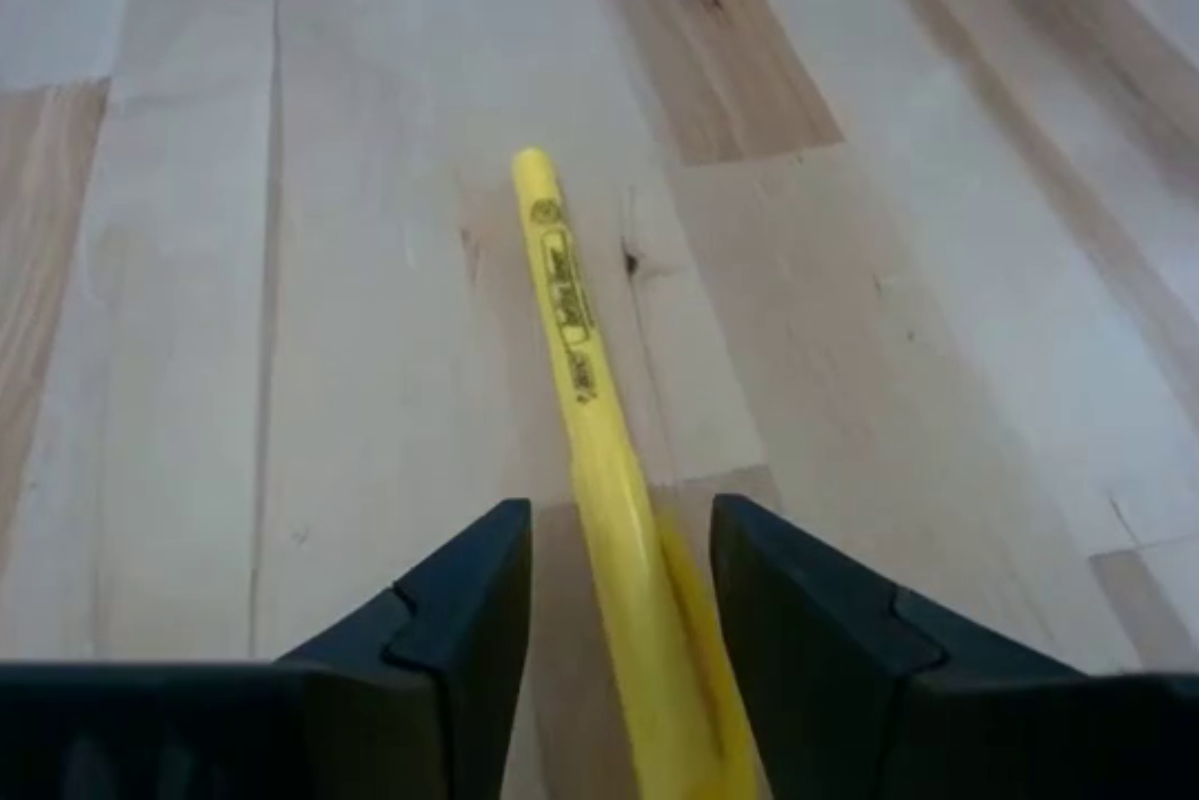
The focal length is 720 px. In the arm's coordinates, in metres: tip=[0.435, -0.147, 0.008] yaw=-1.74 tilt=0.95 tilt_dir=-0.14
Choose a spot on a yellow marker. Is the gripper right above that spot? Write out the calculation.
Yellow marker: pixel (600, 434)
Where the gripper would land: (626, 541)
Error right in the picture ~ -0.003 m
Error up in the picture ~ 0.020 m
Picture right, in the arm's axes = (cos(yaw), sin(yaw)) = (cos(-1.74), sin(-1.74)) = (-0.168, -0.986)
Picture up, in the arm's axes = (-sin(yaw), cos(yaw)) = (0.986, -0.168)
Move = error right * picture right + error up * picture up = -0.003 * (-0.168, -0.986) + 0.020 * (0.986, -0.168) = (0.020, 0.000) m
New position = tip + move = (0.435, -0.147) + (0.020, 0.000) = (0.455, -0.147) m
Distance to move = sqrt(0.020**2 + 0.000**2) = 0.02000 m
Lined up (within 0.02 m)? 0.02000 >= 0.02, so no
